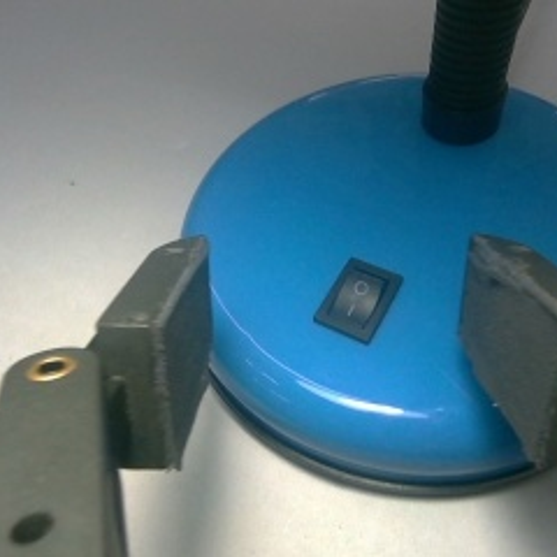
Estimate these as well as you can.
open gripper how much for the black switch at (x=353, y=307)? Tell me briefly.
Close to 14 mm.
